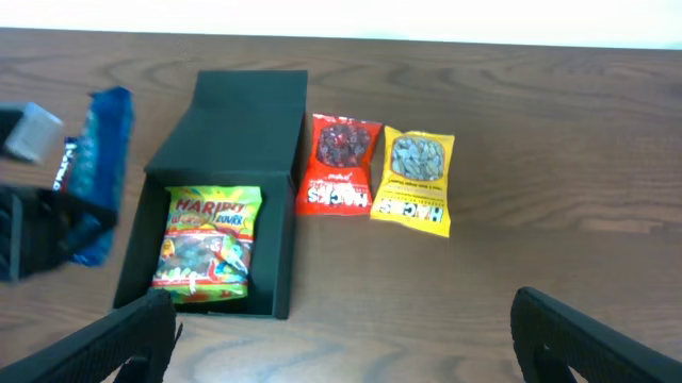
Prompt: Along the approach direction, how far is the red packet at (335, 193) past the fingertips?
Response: 38.8 centimetres

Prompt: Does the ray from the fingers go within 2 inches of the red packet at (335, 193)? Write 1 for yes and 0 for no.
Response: 0

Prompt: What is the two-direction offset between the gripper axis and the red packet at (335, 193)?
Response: left by 0.7 centimetres and down by 14.4 centimetres

